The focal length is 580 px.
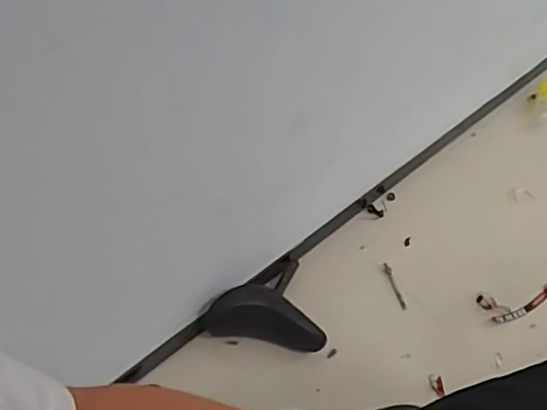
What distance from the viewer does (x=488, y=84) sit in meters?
1.406

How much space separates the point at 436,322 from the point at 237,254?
435 millimetres

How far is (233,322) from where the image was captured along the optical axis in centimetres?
109.4

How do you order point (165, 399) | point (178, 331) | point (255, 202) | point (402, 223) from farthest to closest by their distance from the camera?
point (402, 223) → point (178, 331) → point (255, 202) → point (165, 399)

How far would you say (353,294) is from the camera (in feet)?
3.934

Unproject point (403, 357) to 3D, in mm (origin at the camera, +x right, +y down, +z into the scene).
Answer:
(253, 296, 1122)

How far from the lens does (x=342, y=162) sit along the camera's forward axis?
1.124 metres

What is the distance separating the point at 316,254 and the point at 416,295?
22.7 centimetres

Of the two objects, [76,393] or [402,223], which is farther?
[402,223]

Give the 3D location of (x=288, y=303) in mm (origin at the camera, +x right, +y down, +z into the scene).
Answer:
(30, 188, 1116)

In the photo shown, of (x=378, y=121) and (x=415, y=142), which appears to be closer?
(x=378, y=121)

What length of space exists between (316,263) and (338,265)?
0.048 m

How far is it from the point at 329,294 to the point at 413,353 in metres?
0.201

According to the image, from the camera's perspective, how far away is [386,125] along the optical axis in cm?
117.2

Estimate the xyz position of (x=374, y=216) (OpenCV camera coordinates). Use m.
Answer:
(0.228, 0.026, 1.304)

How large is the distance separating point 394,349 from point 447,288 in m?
0.181

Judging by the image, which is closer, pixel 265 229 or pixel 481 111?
pixel 265 229

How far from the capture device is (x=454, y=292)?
47.05 inches

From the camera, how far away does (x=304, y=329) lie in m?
1.079

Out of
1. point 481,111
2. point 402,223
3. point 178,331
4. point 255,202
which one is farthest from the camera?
point 481,111

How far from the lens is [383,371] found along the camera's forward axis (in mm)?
1112

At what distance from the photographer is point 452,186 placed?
137.1 centimetres

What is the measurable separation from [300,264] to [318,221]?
106mm
